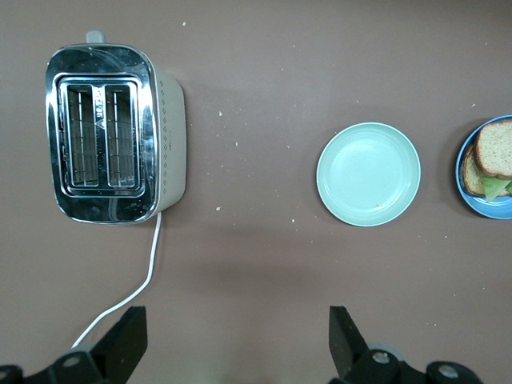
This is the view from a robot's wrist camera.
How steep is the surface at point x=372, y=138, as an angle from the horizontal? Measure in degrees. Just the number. 10
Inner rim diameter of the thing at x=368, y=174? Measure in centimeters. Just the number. 18.2
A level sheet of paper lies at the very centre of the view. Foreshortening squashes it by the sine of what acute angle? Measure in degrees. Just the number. 83
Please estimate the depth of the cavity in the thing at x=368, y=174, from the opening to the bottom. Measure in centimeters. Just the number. 1.1
